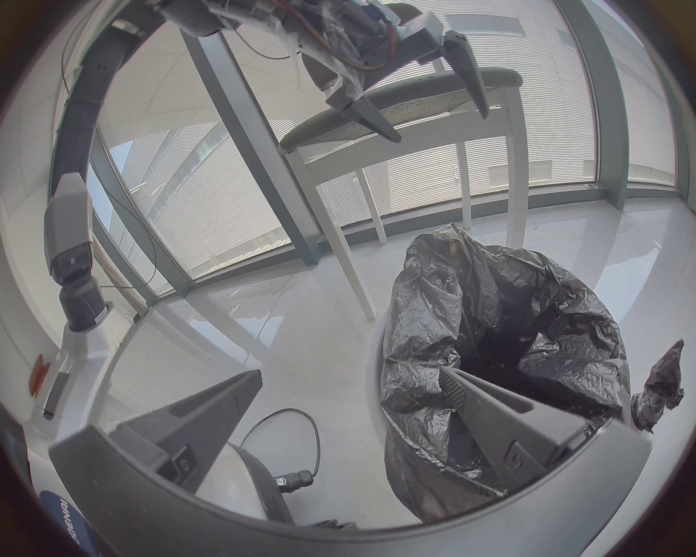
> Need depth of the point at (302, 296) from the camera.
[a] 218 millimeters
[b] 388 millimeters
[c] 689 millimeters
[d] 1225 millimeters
[c] 689 millimeters
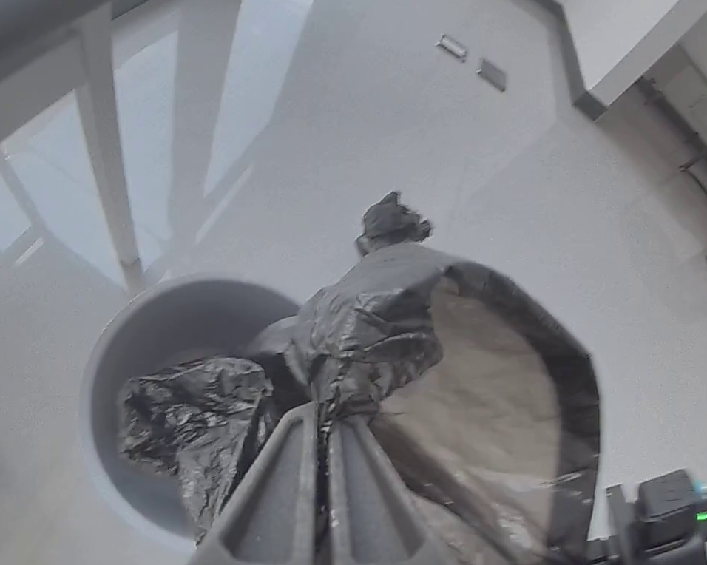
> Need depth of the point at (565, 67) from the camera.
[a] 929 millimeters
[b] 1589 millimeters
[b] 1589 millimeters
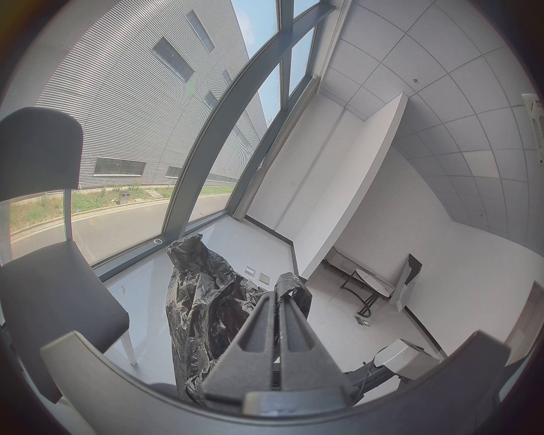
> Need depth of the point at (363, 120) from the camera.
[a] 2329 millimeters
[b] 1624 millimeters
[a] 2329 millimeters
